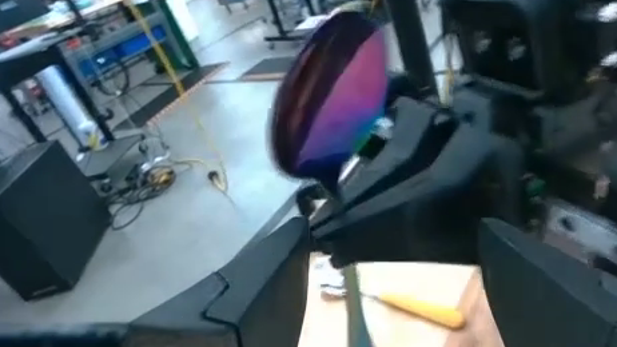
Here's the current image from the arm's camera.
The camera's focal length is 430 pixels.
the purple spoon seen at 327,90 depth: 0.125 m
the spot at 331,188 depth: 0.156 m
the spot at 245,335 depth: 0.063 m
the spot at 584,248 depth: 0.147 m
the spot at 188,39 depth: 5.350 m
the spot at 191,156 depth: 3.141 m
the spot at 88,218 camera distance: 2.529 m
